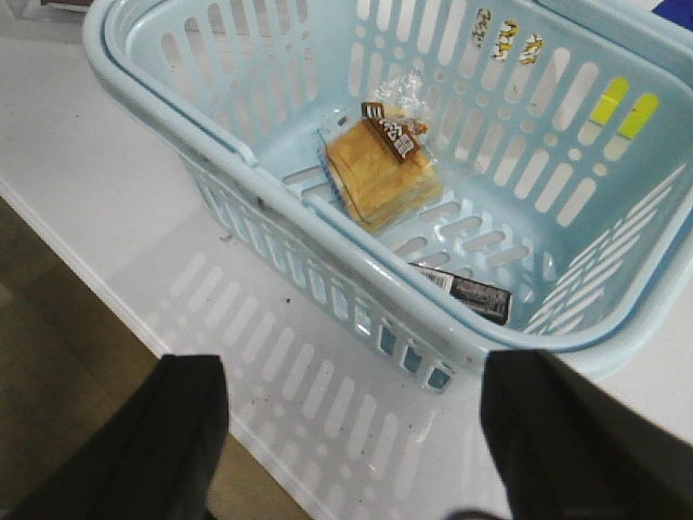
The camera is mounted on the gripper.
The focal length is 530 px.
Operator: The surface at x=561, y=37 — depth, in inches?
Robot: ~12.7 inches
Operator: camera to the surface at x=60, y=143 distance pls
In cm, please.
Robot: ~47.5 centimetres
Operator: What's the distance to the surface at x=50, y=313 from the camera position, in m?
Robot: ~1.243 metres
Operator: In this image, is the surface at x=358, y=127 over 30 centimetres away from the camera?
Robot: yep
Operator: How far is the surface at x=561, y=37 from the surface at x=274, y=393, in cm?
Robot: ~29.3 centimetres
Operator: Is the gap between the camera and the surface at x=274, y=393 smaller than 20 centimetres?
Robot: nope
